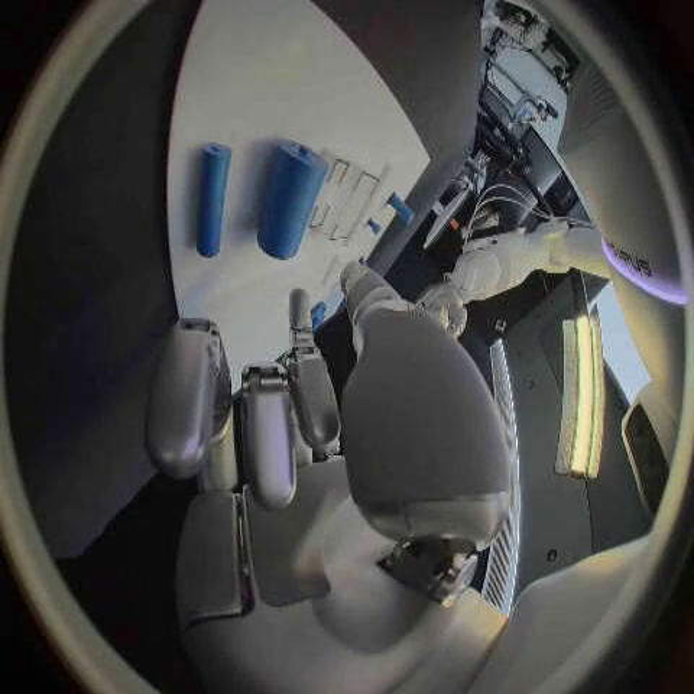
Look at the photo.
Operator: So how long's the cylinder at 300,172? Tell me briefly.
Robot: Best guess, 6.1 centimetres.
